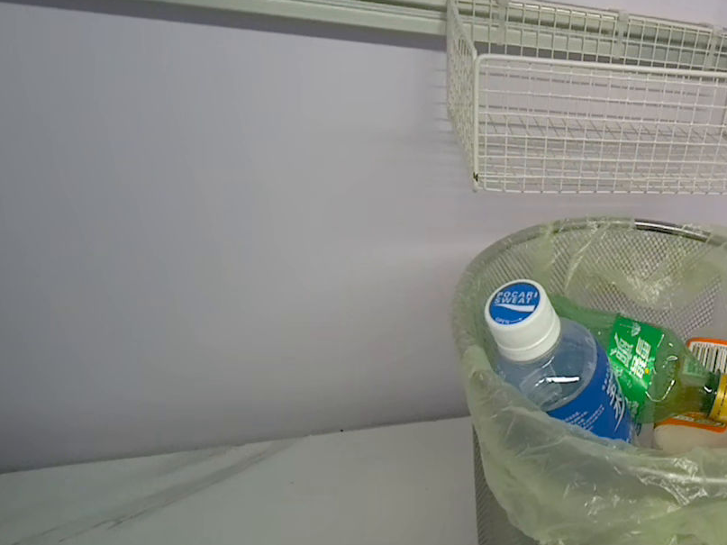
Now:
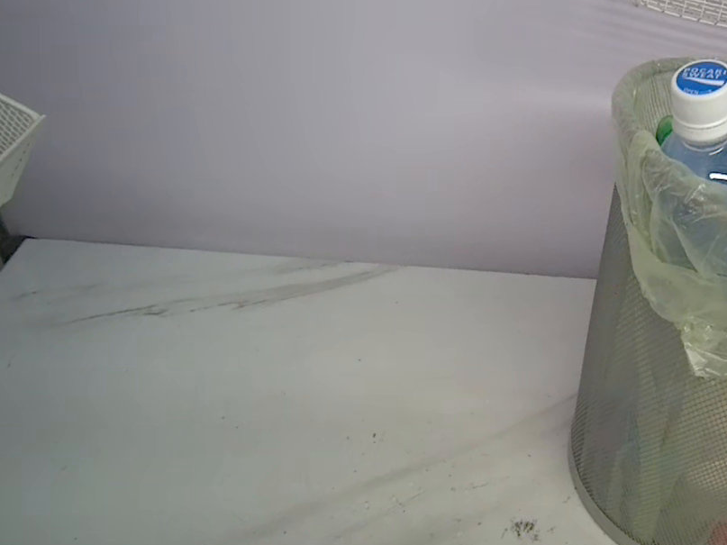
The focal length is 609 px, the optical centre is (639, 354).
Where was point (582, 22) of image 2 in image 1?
[448, 181]
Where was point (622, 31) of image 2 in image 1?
[491, 182]
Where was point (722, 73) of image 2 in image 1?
[532, 295]
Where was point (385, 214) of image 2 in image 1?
[273, 391]
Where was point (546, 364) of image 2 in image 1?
[456, 522]
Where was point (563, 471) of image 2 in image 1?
out of view
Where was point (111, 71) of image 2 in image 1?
out of view
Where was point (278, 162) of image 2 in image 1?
[149, 363]
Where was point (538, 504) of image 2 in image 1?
out of view
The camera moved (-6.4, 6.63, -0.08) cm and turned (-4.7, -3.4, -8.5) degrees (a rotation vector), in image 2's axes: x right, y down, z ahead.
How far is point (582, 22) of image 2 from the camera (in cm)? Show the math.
Match in image 1: (448, 181)
Lens distortion: small, but non-square pixels can throw off triangulation
Depth ≈ 55.8 cm
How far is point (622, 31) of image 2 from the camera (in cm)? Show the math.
Match in image 1: (491, 182)
Lens distortion: small, but non-square pixels can throw off triangulation
Depth ≈ 57.1 cm
